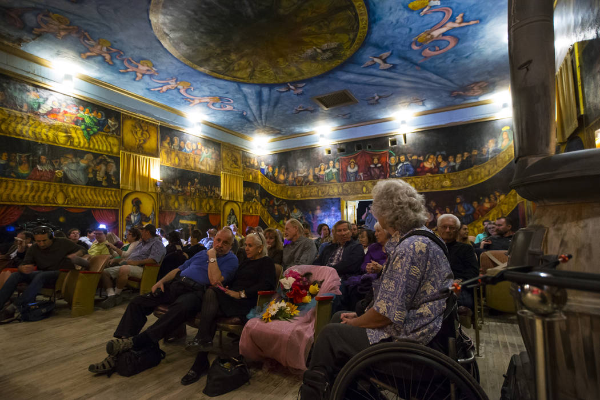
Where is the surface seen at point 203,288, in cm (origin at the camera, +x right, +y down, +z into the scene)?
(-115, 106, 353)

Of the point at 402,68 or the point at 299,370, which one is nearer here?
the point at 299,370

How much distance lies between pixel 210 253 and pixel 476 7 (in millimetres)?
8355

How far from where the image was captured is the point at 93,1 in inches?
268

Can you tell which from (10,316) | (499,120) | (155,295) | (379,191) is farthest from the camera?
(499,120)

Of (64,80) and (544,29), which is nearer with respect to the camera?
(544,29)

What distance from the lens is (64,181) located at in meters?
9.11

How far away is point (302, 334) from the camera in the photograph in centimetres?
293

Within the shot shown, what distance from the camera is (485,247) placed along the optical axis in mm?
5820

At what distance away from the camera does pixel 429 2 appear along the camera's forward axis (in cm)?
704

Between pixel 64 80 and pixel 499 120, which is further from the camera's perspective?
pixel 499 120

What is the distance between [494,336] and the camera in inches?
157

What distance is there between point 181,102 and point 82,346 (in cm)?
1035

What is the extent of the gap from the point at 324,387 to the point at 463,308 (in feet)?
7.02

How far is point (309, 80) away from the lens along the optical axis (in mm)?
10695

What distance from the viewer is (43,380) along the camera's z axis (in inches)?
117

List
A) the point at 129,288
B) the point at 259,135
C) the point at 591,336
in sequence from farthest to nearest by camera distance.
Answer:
the point at 259,135 → the point at 129,288 → the point at 591,336

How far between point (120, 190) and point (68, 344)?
299 inches

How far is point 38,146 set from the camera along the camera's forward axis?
8.62m

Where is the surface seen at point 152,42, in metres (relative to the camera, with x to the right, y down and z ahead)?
(-4.13, -4.44, 8.32)

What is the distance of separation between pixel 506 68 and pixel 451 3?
14.3 ft

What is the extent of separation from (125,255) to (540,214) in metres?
7.90

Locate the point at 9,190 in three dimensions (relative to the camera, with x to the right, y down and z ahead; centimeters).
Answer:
(-785, -27, 800)
